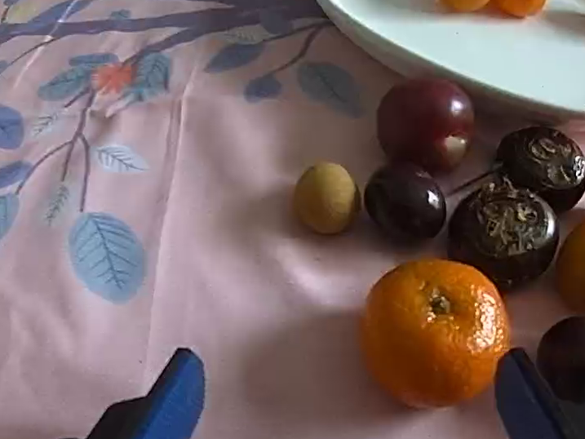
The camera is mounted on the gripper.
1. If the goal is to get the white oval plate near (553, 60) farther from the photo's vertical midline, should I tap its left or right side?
left
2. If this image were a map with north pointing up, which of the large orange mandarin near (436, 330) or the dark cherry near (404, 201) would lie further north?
the dark cherry
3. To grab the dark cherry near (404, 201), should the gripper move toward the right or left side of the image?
right
